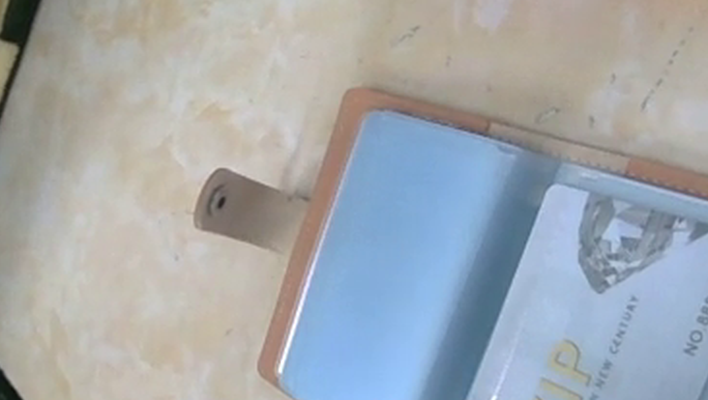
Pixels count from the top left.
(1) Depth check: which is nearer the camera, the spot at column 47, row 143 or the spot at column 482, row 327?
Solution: The spot at column 482, row 327
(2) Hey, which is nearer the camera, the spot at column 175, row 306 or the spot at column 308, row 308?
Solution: The spot at column 308, row 308
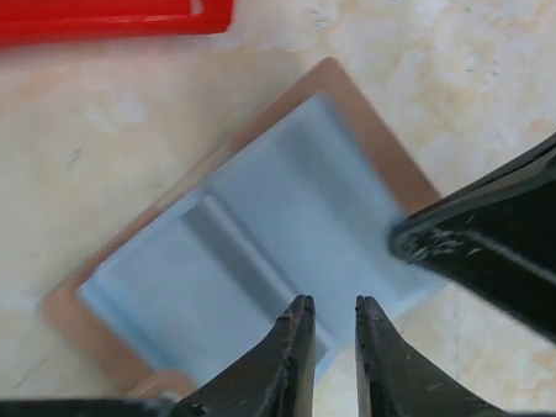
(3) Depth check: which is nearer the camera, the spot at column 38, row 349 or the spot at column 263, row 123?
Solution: The spot at column 38, row 349
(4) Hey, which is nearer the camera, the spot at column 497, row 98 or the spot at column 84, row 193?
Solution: The spot at column 84, row 193
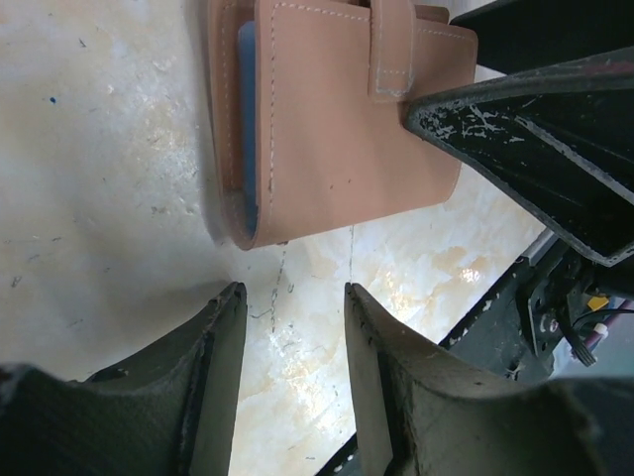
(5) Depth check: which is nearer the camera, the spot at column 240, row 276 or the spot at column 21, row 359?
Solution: The spot at column 21, row 359
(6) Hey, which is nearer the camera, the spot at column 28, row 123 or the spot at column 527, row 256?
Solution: The spot at column 28, row 123
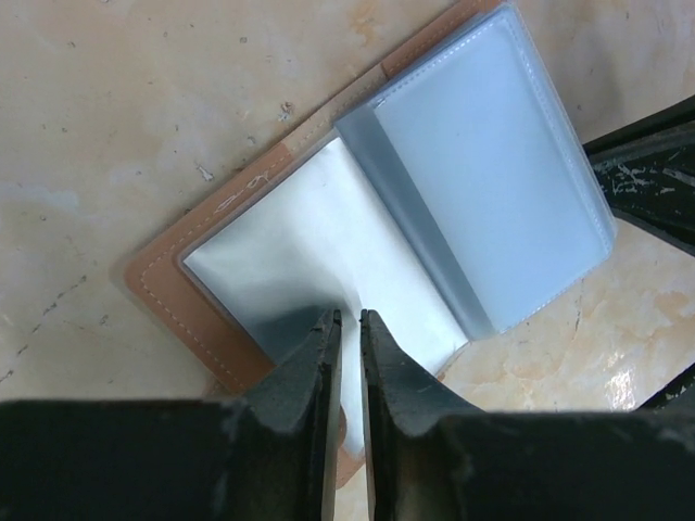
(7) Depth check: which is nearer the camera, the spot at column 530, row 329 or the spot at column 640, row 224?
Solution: The spot at column 640, row 224
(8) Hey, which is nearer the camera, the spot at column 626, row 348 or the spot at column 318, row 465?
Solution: The spot at column 318, row 465
